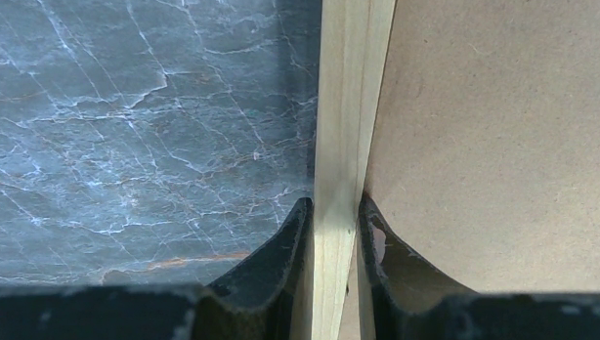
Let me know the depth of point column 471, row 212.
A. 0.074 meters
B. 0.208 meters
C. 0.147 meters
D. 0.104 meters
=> C. 0.147 meters
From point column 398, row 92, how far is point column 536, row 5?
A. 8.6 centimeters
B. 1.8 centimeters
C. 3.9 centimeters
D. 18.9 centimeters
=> C. 3.9 centimeters
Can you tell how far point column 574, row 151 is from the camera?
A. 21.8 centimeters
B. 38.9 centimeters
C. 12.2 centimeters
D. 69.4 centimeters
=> C. 12.2 centimeters
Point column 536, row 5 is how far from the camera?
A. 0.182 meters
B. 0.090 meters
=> B. 0.090 meters
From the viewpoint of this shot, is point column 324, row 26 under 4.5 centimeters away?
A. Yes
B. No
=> B. No
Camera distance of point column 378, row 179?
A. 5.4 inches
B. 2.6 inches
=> A. 5.4 inches
